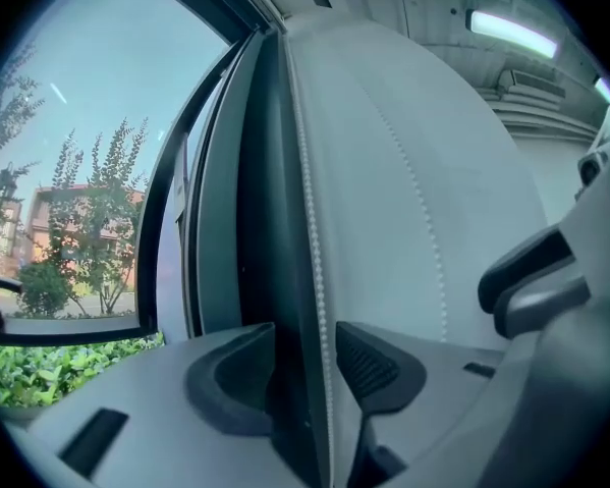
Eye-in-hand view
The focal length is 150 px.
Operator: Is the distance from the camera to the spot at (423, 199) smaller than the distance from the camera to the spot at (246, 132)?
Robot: Yes
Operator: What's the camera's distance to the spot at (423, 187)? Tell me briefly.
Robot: In this image, the depth of the spot at (423, 187) is roughly 10.3 centimeters.
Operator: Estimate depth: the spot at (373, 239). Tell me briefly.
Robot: The camera is separated from the spot at (373, 239) by 11.7 centimeters.
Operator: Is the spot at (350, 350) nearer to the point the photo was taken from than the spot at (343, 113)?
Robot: Yes
